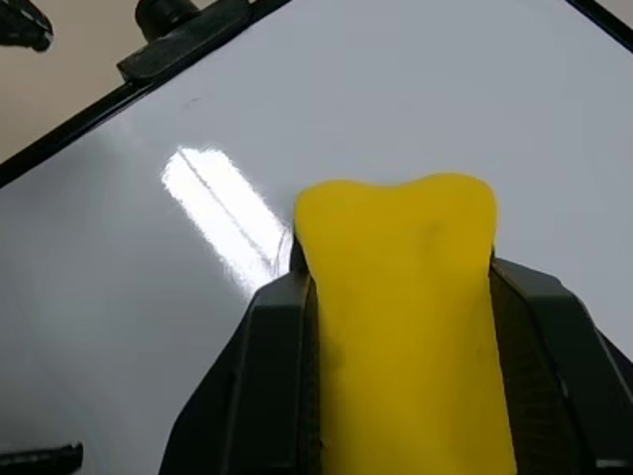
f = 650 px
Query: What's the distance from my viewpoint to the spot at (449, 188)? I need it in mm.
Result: 106 millimetres
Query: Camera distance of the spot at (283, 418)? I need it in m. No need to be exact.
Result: 0.07 metres
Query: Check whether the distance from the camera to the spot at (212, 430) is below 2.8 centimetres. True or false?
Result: False
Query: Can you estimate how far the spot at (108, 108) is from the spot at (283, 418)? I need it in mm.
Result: 92 millimetres
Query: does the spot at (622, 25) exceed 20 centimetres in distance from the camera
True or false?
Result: False
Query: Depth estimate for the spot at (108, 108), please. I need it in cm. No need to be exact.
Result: 13 centimetres
